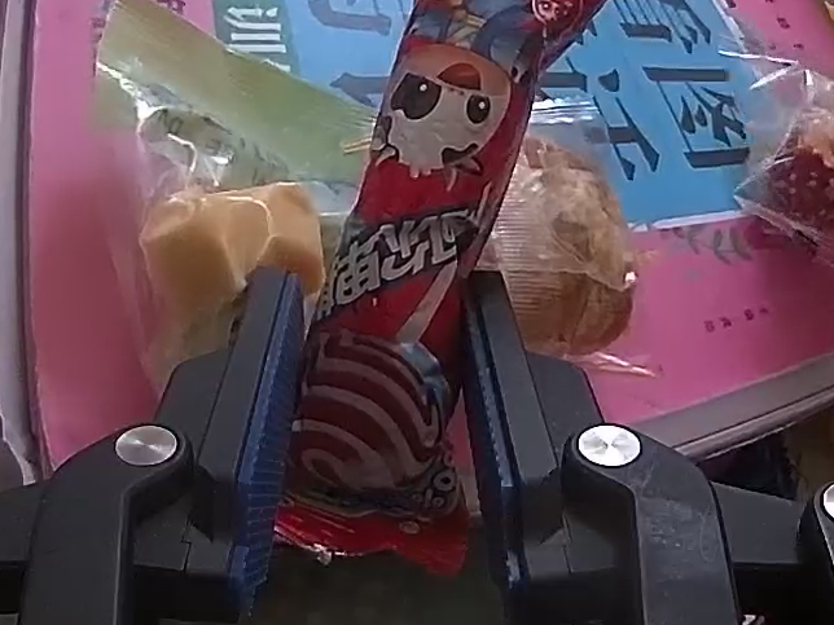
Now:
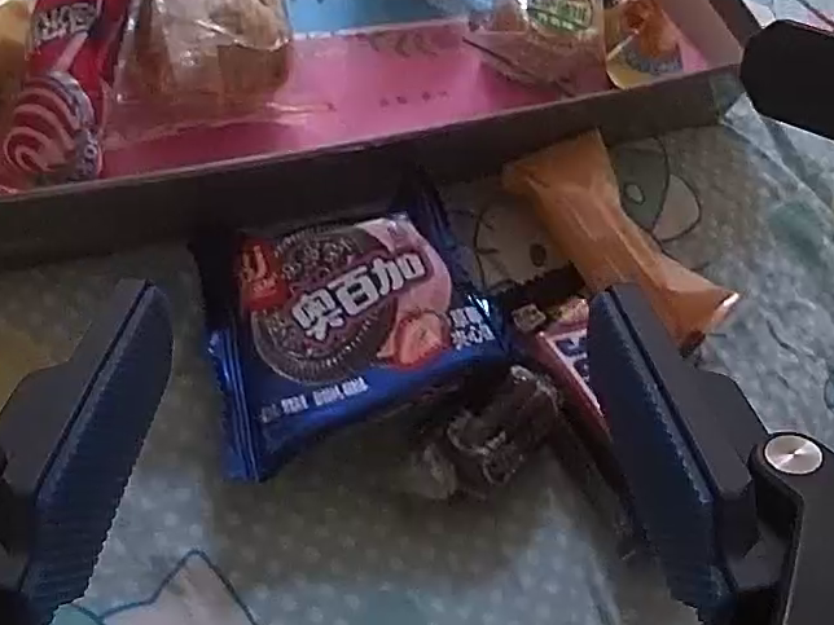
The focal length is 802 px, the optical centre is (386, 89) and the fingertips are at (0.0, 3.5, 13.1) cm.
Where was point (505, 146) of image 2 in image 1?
out of view
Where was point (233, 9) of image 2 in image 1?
[575, 221]
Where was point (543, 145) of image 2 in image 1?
out of view
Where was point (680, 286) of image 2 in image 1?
out of view
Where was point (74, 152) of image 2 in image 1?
[418, 479]
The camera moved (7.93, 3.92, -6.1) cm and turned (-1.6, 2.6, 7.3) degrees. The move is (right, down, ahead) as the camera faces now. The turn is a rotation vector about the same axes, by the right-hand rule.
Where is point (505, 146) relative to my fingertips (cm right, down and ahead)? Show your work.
Match in image 1: out of view, so can't triangulate
Depth ≈ 23.1 cm
Right of the camera = (x - centre x) * depth / focal length = (505 - 386) * 23.1 / 802 = 3.4 cm
Down from the camera = (y - centre y) * depth / focal length = (146 - 89) * 23.1 / 802 = 1.6 cm
Offset = (right, down, depth) - fingertips = (3.4, 1.6, 23.1) - (0.0, 3.5, 13.1) = (3.4, -1.9, 10.0) cm
Would closing now pinch that exact spot? no
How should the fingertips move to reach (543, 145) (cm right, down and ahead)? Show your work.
Match in image 1: out of view, so can't triangulate
Depth ≈ 23.9 cm
Right of the camera = (x - centre x) * depth / focal length = (543 - 386) * 23.9 / 802 = 4.7 cm
Down from the camera = (y - centre y) * depth / focal length = (145 - 89) * 23.9 / 802 = 1.7 cm
Offset = (right, down, depth) - fingertips = (4.7, 1.7, 23.9) - (0.0, 3.5, 13.1) = (4.7, -1.8, 10.8) cm
Would closing now pinch that exact spot? no
